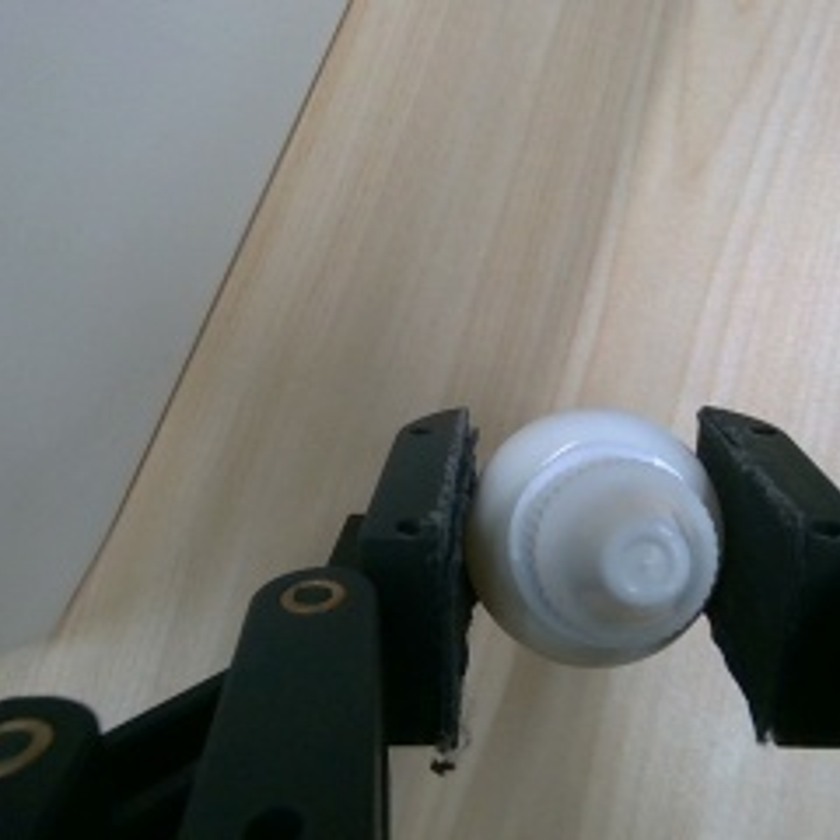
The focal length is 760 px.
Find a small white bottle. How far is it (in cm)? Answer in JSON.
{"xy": [593, 561], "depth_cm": 8.0}
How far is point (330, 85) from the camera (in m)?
0.163
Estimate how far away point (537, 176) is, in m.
0.162
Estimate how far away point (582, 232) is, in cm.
16.0
